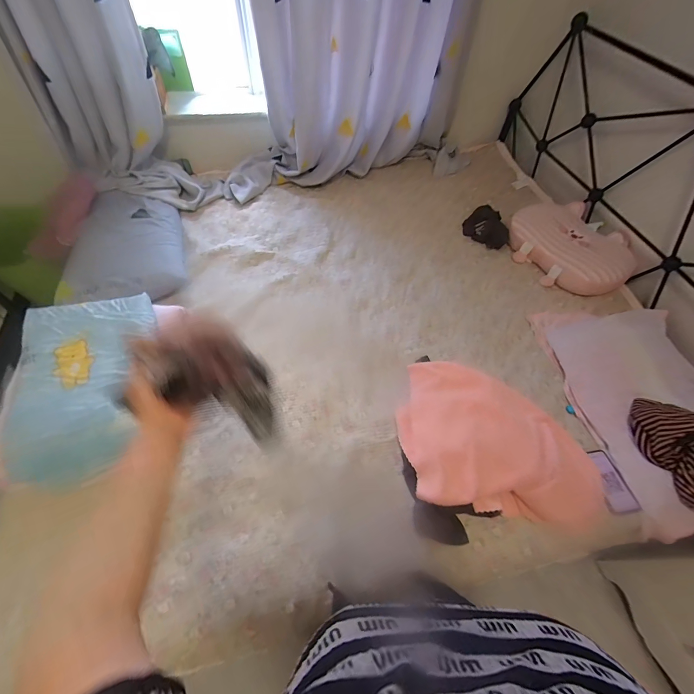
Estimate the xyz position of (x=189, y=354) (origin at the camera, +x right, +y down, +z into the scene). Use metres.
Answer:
(-0.193, 0.010, 0.399)

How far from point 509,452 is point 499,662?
2.254ft

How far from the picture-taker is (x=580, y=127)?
4.105ft

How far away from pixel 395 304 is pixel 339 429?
1.623ft

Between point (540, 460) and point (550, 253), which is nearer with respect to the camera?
point (540, 460)

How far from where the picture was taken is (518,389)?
100.2 cm

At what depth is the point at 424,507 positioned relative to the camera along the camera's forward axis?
80.2 centimetres

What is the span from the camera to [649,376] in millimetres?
916

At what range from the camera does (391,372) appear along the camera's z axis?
1.036m

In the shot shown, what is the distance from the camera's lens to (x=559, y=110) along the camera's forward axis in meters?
1.337

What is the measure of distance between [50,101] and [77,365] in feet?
3.135

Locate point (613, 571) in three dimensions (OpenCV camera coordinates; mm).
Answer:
(839, 710, 1034)

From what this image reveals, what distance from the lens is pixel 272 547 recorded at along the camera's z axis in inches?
29.54

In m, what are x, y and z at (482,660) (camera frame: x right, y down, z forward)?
(0.102, 0.236, 0.244)

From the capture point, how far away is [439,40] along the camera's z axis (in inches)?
48.06

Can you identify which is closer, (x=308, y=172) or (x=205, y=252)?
(x=205, y=252)

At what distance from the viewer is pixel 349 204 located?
1473 millimetres

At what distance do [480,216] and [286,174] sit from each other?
85.4cm

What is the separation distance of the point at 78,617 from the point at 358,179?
65.85 inches

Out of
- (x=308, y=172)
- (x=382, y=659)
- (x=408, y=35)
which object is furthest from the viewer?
(x=308, y=172)

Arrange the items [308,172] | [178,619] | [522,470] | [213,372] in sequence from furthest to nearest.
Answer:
[308,172] > [522,470] > [178,619] > [213,372]

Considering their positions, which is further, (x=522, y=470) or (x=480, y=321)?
(x=480, y=321)

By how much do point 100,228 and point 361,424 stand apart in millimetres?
1062
